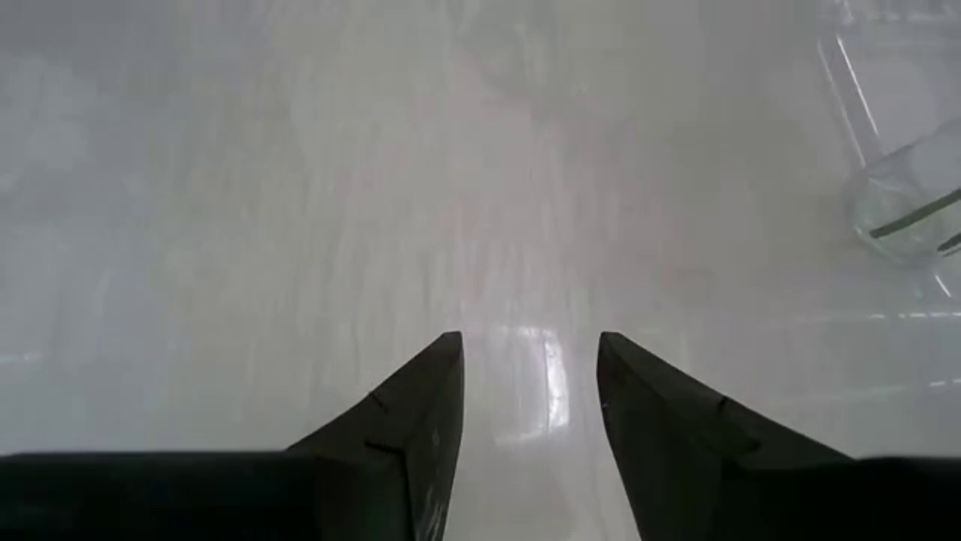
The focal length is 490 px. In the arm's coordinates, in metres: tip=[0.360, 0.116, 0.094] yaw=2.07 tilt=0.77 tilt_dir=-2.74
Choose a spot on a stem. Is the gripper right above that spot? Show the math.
Stem: at (919, 217)
Spot straight below the gripper: (490, 411)
Error right in the picture ≈ 0.236 m
Error up in the picture ≈ 0.106 m
Picture right, in the arm's axes = (cos(yaw), sin(yaw)) = (cos(2.07), sin(2.07)) = (-0.479, 0.878)
Picture up, in the arm's axes = (-sin(yaw), cos(yaw)) = (-0.878, -0.479)
Move = error right · picture right + error up · picture up = 0.236 · (-0.479, 0.878) + 0.106 · (-0.878, -0.479) = (-0.206, 0.156) m
New position = tip + move = (0.360, 0.116) + (-0.206, 0.156) = (0.154, 0.272) m
Length of the move = √((-0.206)² + 0.156²) = 0.258 m
Lined up (within 0.02 m)? 0.258 ≥ 0.02, so no
